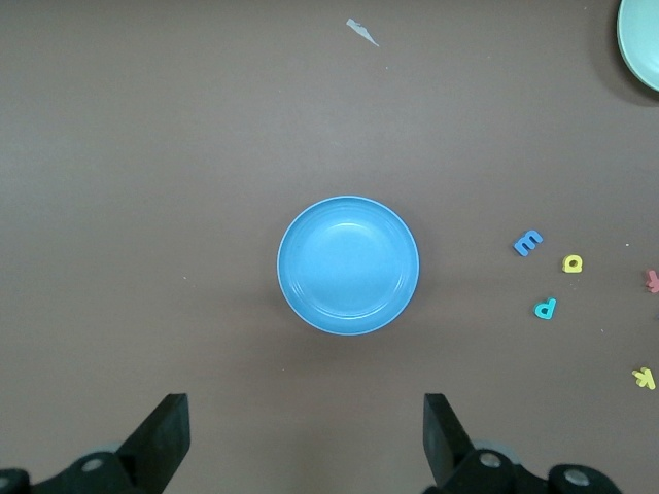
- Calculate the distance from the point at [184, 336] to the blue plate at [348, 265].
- 27.0 cm.
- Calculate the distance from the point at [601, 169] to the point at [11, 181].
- 84.4 cm.
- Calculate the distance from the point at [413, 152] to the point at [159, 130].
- 36.0 cm.
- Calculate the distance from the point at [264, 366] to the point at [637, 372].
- 55.3 cm.
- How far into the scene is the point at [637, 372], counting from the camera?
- 58.2 cm.
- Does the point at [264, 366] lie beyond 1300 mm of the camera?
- No.
